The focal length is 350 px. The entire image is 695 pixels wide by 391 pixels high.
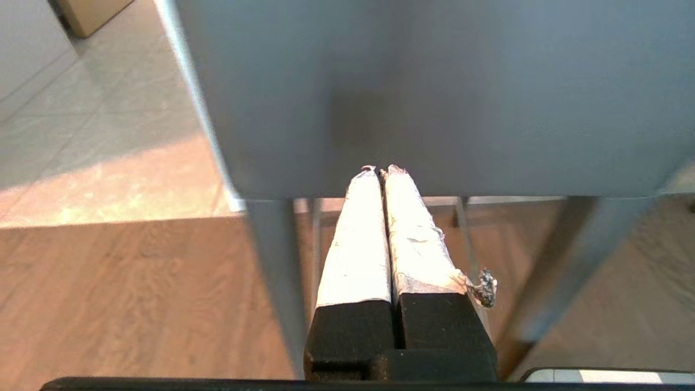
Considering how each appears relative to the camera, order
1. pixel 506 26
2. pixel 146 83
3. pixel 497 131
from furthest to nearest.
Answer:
pixel 146 83 > pixel 497 131 > pixel 506 26

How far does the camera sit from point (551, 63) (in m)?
0.218

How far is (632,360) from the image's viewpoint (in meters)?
0.738

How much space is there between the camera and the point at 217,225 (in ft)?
3.305

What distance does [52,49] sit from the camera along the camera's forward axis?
5.425 ft

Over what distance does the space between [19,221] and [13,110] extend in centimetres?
72.5

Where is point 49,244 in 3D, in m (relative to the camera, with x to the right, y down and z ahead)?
(-0.838, 0.130, 0.961)

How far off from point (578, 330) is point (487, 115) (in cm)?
76.7

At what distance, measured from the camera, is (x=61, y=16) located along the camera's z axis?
195.3 centimetres

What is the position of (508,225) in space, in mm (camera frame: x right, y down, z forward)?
(449, 79, 1002)

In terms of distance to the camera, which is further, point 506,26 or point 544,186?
point 544,186

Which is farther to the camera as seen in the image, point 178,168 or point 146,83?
point 146,83

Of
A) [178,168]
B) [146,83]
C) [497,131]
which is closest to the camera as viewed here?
[497,131]

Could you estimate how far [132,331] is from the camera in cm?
79.0

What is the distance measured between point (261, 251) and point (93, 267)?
80.2 centimetres

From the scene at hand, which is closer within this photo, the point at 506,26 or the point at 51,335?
the point at 506,26

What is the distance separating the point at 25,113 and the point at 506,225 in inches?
74.91

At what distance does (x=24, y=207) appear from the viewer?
1.063 meters

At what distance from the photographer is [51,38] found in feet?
5.416

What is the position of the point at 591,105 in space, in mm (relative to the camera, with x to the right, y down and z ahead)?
(165, -64, 241)

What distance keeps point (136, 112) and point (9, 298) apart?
2.780 feet

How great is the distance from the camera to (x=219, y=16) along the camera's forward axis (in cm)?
19.8

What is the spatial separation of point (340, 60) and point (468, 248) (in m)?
0.827
